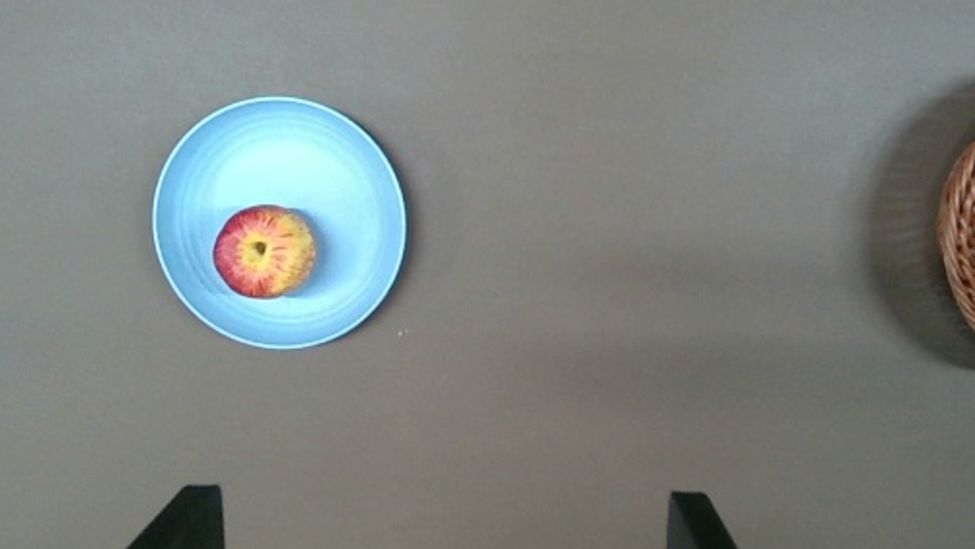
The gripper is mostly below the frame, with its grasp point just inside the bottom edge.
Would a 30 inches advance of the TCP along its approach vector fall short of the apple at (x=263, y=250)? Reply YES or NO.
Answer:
NO
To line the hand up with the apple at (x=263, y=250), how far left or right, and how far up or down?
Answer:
Left: 6.3 inches, then up: 1.1 inches
